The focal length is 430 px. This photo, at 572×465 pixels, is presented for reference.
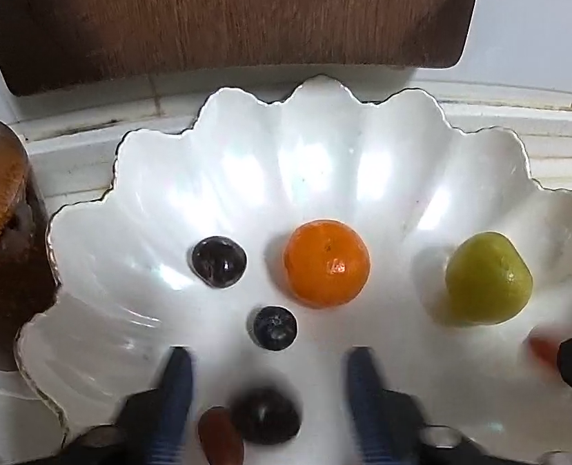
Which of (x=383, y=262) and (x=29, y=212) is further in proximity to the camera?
(x=383, y=262)

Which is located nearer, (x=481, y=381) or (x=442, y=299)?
(x=481, y=381)

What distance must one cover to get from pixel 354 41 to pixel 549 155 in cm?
23.2

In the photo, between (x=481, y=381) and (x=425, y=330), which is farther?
(x=425, y=330)

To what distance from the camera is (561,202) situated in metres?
0.20

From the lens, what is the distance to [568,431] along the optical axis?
148mm

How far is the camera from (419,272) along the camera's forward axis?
23.8 centimetres

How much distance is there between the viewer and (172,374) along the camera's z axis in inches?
4.11

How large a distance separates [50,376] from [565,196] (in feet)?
0.88

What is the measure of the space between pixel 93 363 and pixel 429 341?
6.56 inches

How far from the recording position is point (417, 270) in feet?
0.78

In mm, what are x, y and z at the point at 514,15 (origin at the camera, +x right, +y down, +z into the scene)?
(159, -151, 235)

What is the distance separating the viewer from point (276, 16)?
0.20 meters

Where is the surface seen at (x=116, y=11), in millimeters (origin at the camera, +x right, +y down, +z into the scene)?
(-83, -112, 179)

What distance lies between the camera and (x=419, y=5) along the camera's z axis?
7.69 inches

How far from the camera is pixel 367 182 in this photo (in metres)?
0.27

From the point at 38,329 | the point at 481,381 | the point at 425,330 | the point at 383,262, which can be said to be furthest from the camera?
the point at 383,262

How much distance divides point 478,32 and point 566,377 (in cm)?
23.2

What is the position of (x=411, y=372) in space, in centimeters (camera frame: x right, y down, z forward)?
(6.5, 7.1, 20.1)

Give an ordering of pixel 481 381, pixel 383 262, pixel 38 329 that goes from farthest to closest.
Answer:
pixel 383 262
pixel 481 381
pixel 38 329

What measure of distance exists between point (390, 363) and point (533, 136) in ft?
0.78

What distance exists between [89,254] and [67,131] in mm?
129

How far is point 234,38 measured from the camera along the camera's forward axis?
0.20m
